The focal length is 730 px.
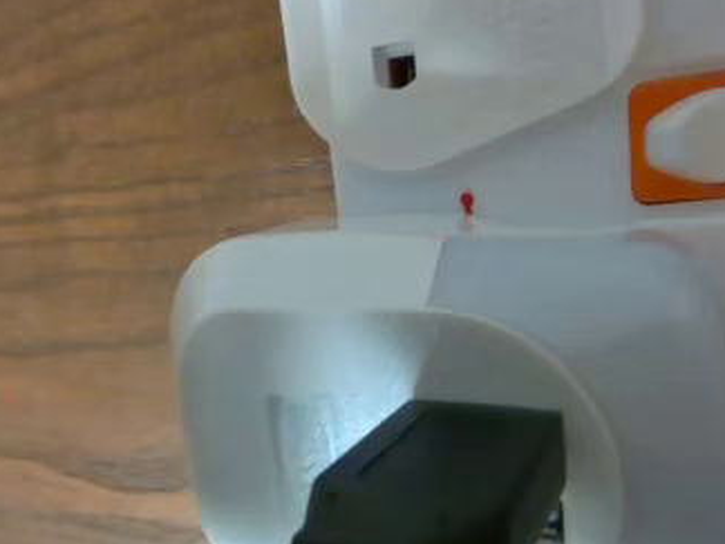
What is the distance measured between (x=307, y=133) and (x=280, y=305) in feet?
0.216

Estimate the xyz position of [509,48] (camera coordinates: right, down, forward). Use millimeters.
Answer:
(18, -28, 94)

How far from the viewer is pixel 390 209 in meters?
0.108

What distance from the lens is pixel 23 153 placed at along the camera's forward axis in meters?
0.171

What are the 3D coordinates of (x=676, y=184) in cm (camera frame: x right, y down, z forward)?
(3.9, -1.1, 9.4)

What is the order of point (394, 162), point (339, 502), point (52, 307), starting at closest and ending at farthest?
point (339, 502) → point (394, 162) → point (52, 307)

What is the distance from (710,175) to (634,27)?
2.1 centimetres

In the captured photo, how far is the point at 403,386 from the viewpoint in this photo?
3.01 inches

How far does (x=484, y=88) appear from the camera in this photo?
9.6 centimetres

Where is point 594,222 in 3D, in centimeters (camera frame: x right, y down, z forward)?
(3.0, -0.6, 9.8)

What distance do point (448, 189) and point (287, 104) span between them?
5.0 cm

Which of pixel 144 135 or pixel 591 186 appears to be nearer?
pixel 591 186

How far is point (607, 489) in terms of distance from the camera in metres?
0.070

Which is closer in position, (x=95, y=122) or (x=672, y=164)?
(x=672, y=164)

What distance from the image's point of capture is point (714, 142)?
0.302ft

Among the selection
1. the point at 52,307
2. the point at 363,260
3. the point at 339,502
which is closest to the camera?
the point at 339,502

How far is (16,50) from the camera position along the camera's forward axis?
0.540 feet

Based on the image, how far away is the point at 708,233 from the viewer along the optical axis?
0.311 feet

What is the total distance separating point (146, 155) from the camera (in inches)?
6.16

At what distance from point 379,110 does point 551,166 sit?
2.5 cm

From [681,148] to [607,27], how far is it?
0.057ft

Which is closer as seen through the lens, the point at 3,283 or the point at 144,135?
the point at 144,135
